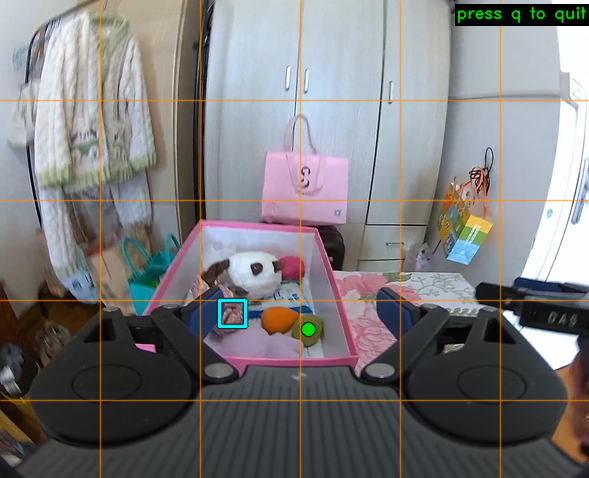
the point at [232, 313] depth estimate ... 12.9 in
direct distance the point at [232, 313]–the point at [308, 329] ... 4.1 in
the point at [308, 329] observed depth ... 13.8 in
